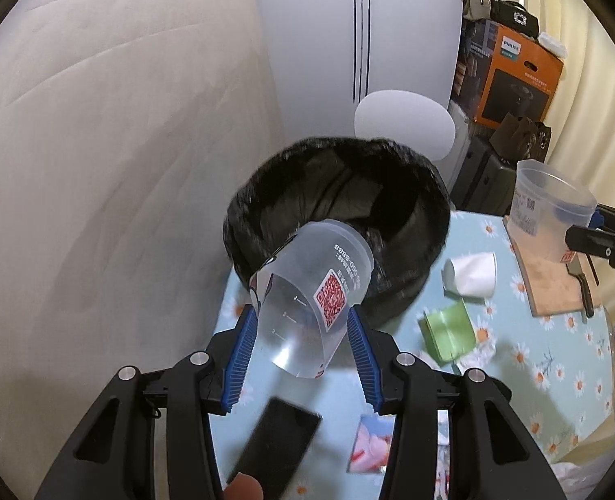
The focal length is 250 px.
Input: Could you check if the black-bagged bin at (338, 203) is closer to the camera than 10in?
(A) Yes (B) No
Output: (B)
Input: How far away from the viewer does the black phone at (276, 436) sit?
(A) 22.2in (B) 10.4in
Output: (B)
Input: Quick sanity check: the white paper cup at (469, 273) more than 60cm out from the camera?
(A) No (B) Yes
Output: (A)
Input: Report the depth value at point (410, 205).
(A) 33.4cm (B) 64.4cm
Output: (A)
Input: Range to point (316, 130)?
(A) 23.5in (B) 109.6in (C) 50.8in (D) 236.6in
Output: (C)
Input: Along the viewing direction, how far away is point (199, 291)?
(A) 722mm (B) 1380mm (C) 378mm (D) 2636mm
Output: (C)
